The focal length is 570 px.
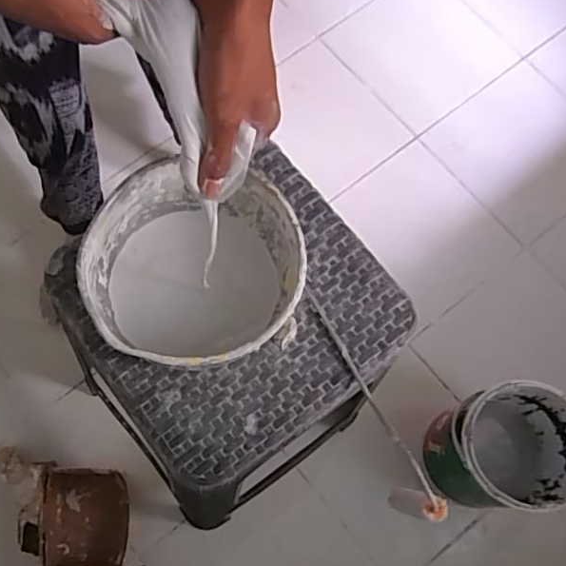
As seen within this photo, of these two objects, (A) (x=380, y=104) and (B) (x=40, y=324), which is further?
(A) (x=380, y=104)

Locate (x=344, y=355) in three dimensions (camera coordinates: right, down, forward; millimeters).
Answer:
(56, 72, 540)

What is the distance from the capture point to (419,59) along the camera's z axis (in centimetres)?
135.2

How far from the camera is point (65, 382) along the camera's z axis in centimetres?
96.5

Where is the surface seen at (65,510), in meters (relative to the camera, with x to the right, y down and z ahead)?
(-0.366, 0.382, 0.868)

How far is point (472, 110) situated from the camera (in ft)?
4.228

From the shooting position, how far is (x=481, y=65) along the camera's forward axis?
4.444 feet

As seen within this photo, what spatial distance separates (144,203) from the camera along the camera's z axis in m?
0.545

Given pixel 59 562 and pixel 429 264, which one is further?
pixel 429 264

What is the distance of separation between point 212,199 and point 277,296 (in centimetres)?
13.3

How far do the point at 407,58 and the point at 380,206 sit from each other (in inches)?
13.78

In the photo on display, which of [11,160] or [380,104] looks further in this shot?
[380,104]

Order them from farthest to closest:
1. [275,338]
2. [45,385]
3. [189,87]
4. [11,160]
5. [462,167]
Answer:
[462,167] → [11,160] → [45,385] → [275,338] → [189,87]

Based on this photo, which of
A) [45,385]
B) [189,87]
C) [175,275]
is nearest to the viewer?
[189,87]

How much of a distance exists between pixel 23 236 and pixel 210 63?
0.805 meters

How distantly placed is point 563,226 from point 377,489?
0.648 metres

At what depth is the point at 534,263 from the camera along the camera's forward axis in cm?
115.6

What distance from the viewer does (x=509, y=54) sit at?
1.363 m

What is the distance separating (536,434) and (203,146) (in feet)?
2.413

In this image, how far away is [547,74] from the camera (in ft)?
4.405

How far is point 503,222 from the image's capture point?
1190 mm

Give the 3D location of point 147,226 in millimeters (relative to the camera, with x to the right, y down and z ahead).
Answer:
(-135, -52, 560)

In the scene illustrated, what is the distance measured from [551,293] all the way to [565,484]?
0.403 m
